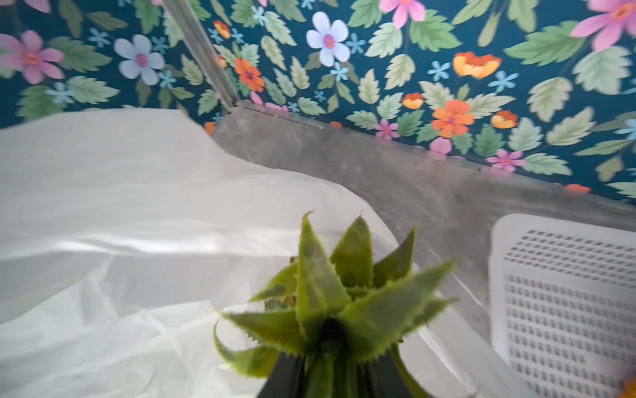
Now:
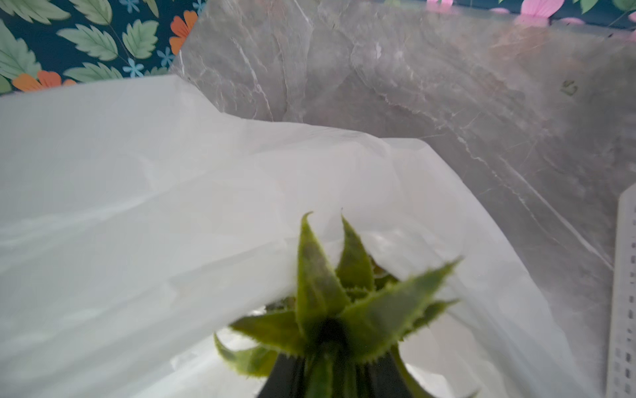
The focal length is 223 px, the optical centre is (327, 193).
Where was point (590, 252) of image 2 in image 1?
[478, 305]
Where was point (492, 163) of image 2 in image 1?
[417, 243]
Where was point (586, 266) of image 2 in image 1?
[477, 314]
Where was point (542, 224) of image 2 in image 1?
[449, 286]
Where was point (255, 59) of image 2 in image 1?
[260, 162]
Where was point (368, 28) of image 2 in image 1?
[339, 150]
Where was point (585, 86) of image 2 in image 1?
[467, 198]
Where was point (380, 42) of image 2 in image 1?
[346, 160]
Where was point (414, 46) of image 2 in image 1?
[367, 164]
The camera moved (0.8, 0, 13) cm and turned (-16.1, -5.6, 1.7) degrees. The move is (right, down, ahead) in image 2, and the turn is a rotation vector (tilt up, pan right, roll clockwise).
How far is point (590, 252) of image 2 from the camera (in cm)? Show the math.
Same point in image 1: (478, 305)
Lens distortion: small, but non-square pixels can throw off triangulation
Depth ≈ 22.2 cm
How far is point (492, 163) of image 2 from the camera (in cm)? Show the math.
Same point in image 1: (417, 243)
Lens distortion: small
Without the rotation = (417, 243) rotated by (16.1, 5.6, -1.7) degrees = (442, 177)
Shift in x = 442 - 492 = -50 px
Pixels from centre = 442 - 327 = 115 px
Depth = (focal length * move right - pixels from centre * move ahead) / shift = (223 * 0.8 - 115 * 13) / (-50) = (178.4 - 1495) / (-50) = -1316.6 / (-50) = 26.3 cm
